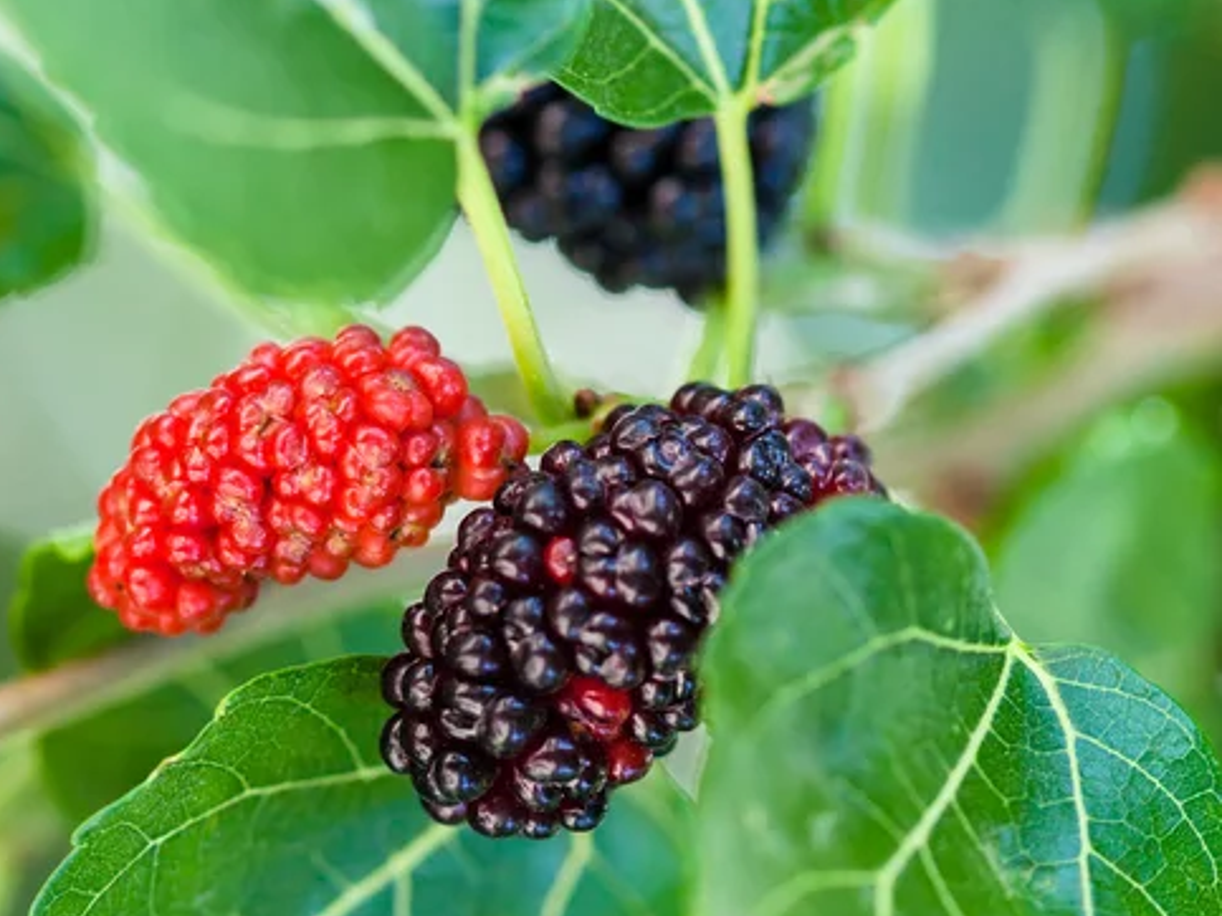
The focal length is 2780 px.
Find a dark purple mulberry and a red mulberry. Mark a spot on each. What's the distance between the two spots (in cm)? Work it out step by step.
Dark purple mulberry: pixel (595, 608), depth ≈ 11.3 cm
Red mulberry: pixel (292, 474), depth ≈ 11.9 cm
Difference in the image plane ≈ 1.4 cm
Depth difference = 11.9 − 11.3 = 0.6 cm
Distance = √(difference in the image plane² + depth difference²) = √(1.4² + 0.6²) = 1.5 cm
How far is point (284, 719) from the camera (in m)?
0.12
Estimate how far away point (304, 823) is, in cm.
12.7
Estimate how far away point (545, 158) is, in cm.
15.3
